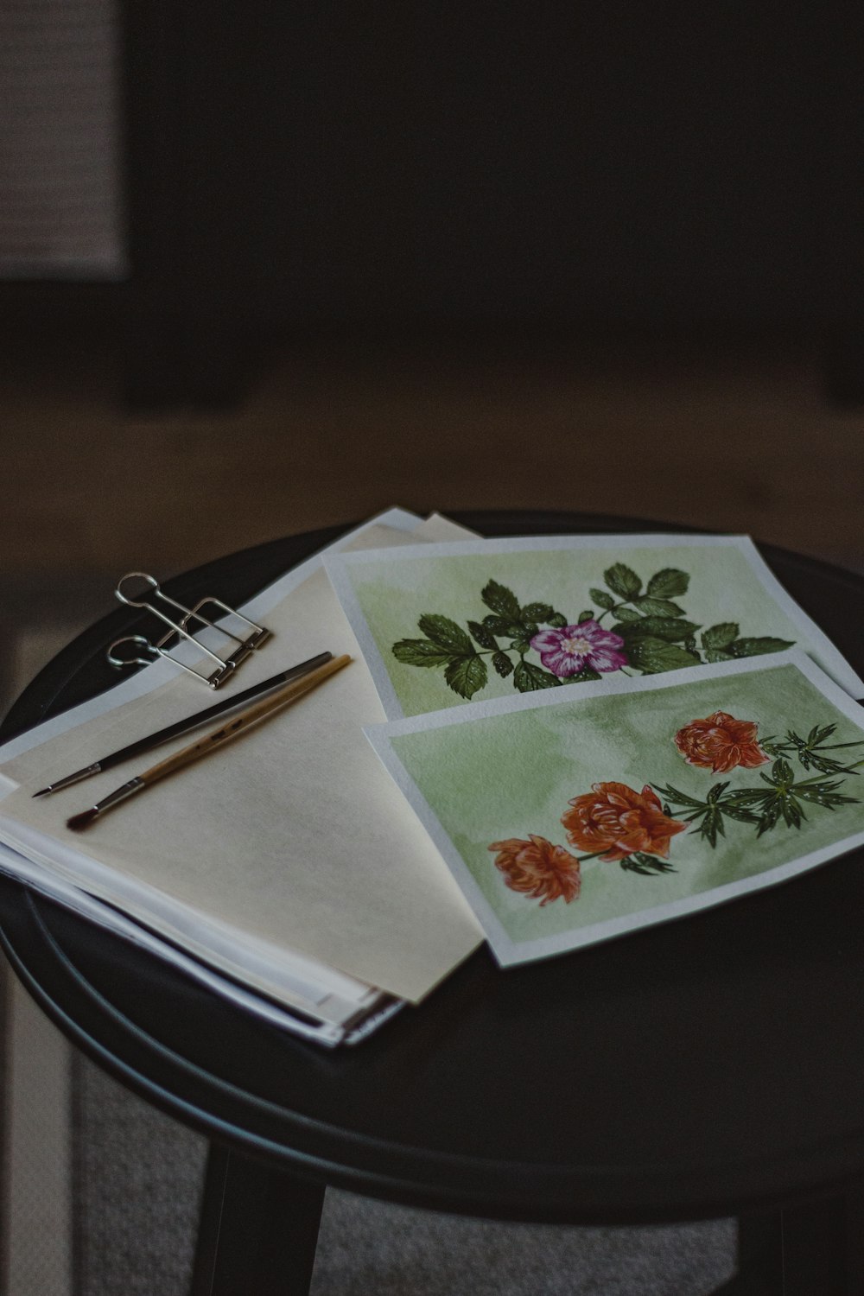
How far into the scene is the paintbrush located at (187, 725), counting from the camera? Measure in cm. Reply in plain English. 87.3cm from the camera.
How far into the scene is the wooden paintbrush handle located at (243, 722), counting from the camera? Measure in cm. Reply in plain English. 88.0cm from the camera.
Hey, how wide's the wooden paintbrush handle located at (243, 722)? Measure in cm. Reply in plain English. It measures about 0.7cm.
